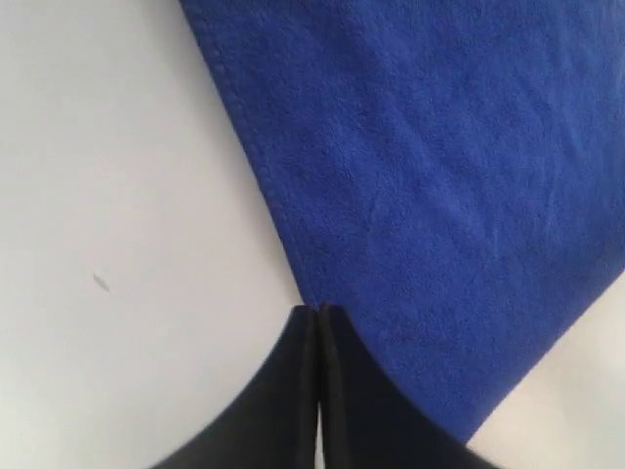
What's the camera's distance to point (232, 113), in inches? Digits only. 6.9
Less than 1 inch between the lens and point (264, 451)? No
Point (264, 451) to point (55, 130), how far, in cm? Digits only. 13.4
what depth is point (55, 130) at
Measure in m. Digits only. 0.156
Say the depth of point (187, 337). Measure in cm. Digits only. 18.6
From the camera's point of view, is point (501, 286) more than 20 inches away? No
